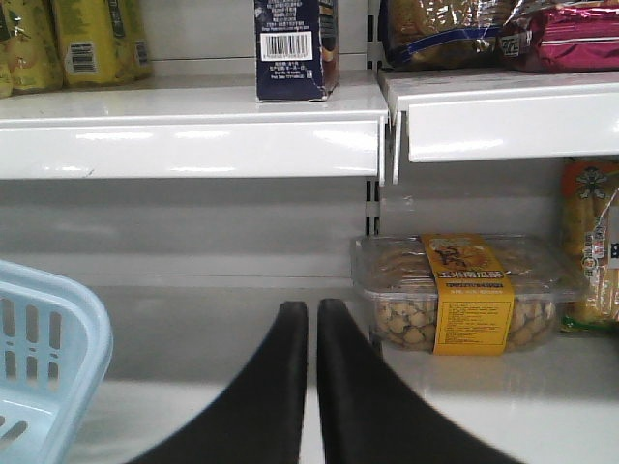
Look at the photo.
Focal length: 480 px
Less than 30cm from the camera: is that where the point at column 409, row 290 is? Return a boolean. False
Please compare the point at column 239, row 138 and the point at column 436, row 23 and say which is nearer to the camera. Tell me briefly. Looks like the point at column 239, row 138.
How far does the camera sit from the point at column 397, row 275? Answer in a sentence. The depth is 53.0cm.
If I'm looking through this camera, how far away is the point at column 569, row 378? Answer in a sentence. The camera is 48.9cm from the point at column 569, row 378.
